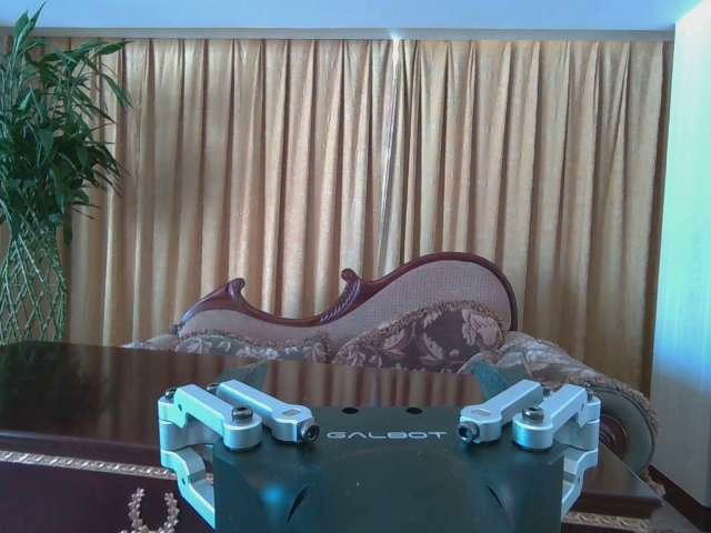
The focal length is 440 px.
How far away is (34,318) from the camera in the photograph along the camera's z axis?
2.118m

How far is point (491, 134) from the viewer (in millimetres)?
2625

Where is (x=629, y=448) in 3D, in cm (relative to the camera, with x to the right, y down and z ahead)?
(77.0, 49.4, 119.1)

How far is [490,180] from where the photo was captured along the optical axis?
2.630 metres

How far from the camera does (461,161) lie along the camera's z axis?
8.676ft

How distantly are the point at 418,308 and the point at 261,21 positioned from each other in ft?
5.844

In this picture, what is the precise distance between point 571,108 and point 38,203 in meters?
2.955

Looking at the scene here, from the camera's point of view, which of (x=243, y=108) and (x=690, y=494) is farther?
(x=243, y=108)

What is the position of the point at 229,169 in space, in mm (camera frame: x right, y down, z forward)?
(-770, -637, 2751)

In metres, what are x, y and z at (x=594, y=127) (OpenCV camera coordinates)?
(1.447, -0.847, 2.559)

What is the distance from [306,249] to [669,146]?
1997 millimetres

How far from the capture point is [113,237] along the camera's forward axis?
110.23 inches

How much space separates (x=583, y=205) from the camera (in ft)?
8.440

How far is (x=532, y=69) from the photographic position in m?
2.581

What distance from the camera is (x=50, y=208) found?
212.8cm

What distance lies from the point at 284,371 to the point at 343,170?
1954mm

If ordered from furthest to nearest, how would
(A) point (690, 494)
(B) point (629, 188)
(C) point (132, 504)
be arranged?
(B) point (629, 188)
(A) point (690, 494)
(C) point (132, 504)

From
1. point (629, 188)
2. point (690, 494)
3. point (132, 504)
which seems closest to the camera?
point (132, 504)

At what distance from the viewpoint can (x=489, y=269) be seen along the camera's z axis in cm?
207.8

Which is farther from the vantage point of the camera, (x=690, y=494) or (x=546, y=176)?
(x=546, y=176)

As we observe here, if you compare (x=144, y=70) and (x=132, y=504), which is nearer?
(x=132, y=504)

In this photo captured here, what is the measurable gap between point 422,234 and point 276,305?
101.7 centimetres

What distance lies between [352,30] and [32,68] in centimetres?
169.4
